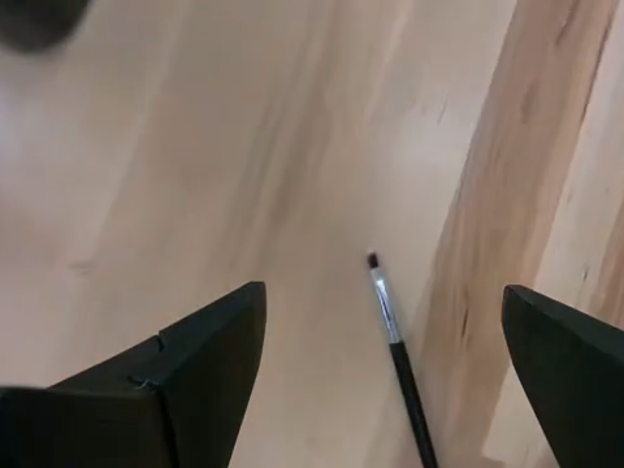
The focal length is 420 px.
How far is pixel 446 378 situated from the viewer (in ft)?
0.55

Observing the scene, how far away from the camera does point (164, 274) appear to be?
179 mm

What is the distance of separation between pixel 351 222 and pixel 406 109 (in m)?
0.06

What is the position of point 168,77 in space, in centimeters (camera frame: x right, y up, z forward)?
(-6.2, 6.8, 18.8)

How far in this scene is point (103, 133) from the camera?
0.613 feet

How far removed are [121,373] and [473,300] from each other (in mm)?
143

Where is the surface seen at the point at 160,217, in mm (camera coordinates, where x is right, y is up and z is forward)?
(-63, 7, 182)

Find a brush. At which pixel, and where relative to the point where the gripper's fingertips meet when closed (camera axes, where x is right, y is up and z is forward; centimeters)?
[397,358], offset (1.5, -3.1, 6.1)

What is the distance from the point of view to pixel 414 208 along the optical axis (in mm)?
176

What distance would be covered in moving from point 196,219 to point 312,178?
51mm

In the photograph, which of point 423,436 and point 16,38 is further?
point 16,38

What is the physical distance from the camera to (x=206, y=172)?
183 millimetres

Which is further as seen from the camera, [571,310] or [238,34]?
[238,34]

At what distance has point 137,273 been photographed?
0.18 metres

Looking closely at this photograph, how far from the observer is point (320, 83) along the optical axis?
0.18 m

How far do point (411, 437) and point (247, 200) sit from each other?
11.9cm

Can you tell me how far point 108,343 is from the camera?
0.18 meters
